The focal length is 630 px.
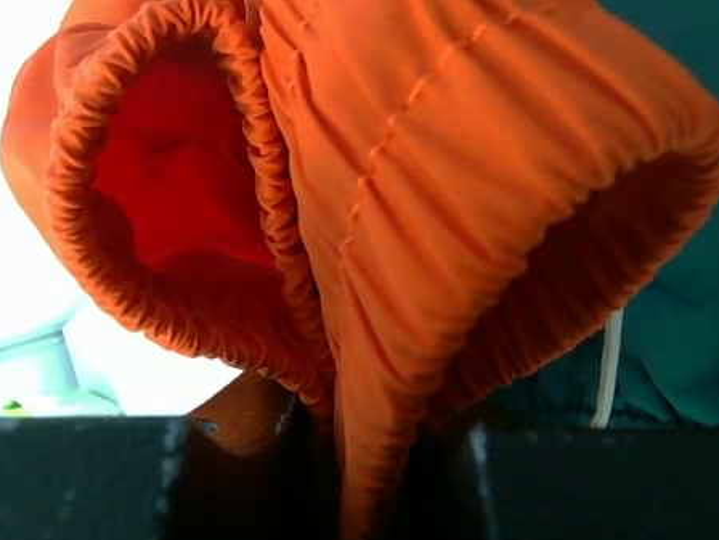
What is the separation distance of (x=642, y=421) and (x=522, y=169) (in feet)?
0.638

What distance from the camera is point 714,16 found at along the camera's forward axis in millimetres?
181

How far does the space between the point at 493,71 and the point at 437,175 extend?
0.045 feet

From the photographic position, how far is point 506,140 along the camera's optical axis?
7.1 cm

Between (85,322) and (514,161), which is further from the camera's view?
(85,322)

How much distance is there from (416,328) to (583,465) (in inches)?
1.47

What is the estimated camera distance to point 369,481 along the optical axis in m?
0.075

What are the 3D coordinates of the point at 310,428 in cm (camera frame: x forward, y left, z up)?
(8.5, 0.7, -2.1)

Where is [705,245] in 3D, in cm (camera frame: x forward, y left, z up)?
(19.7, -11.0, 0.8)

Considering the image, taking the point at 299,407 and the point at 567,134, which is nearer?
the point at 567,134

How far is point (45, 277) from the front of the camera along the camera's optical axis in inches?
23.38

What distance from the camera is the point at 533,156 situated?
69 mm

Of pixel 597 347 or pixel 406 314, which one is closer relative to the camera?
pixel 406 314

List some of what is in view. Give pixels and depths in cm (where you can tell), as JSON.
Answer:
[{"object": "white drawstring", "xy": [612, 357], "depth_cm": 23.1}, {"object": "ribbed elastic waistband", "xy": [374, 177]}, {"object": "orange shorts", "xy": [454, 98], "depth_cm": 7.3}]

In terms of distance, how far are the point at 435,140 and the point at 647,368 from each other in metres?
0.184

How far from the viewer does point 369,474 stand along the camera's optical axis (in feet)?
0.246

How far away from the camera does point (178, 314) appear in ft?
0.318

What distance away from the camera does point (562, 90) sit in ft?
0.228
